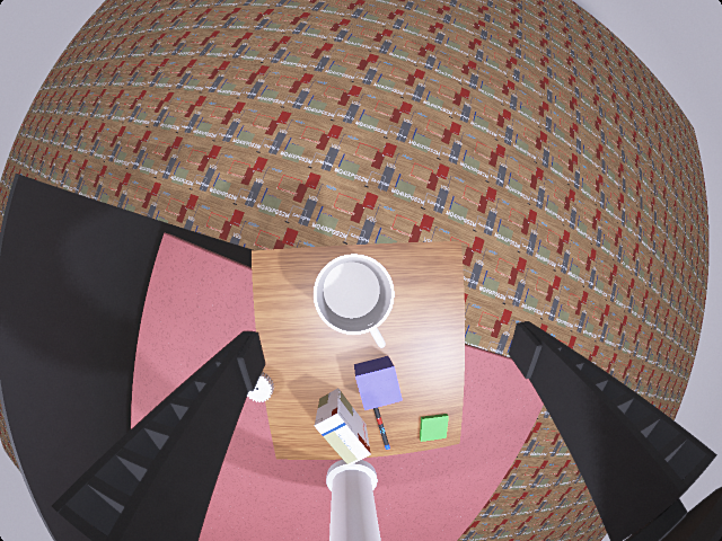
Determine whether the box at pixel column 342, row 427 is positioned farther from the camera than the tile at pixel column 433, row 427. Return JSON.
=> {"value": false}
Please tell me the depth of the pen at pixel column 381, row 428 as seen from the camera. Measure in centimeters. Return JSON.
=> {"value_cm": 40.9}
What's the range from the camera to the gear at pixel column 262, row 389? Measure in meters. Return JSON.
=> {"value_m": 0.389}
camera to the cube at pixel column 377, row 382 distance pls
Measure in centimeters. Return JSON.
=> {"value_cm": 36.4}
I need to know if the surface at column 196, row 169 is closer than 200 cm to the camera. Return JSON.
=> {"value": true}
